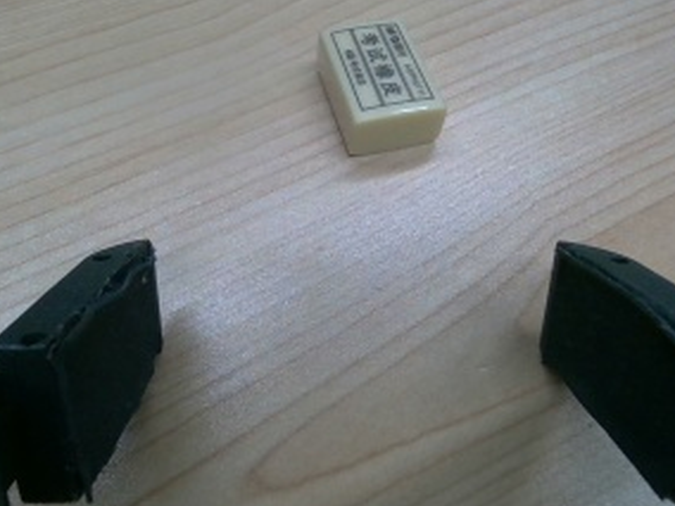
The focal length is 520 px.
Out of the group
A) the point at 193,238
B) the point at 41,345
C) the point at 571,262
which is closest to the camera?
the point at 41,345

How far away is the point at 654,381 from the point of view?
70mm

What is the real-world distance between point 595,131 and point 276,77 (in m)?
0.084

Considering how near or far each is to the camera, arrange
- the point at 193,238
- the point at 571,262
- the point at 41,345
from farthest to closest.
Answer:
1. the point at 193,238
2. the point at 571,262
3. the point at 41,345

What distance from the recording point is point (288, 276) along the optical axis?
11.1cm

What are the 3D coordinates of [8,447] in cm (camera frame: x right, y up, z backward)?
(-4.0, -2.4, -6.0)

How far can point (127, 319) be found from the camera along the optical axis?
7.5 centimetres

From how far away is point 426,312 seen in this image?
0.357 ft

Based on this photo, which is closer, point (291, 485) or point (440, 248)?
point (291, 485)

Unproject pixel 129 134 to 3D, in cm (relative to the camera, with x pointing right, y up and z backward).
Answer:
(-5.2, 3.0, -12.6)

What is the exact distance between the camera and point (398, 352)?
0.105 m

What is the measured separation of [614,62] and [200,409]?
14.2 centimetres

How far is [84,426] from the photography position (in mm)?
64

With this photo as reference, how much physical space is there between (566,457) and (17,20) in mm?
177

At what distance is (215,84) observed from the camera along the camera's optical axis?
0.443ft

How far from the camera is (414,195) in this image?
0.122m

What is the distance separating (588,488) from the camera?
9.6 centimetres

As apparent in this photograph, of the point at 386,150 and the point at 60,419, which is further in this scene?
the point at 386,150

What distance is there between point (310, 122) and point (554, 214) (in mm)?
63

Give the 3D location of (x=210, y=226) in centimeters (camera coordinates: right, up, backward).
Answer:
(-2.9, 0.6, -11.5)

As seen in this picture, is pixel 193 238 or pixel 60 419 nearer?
pixel 60 419
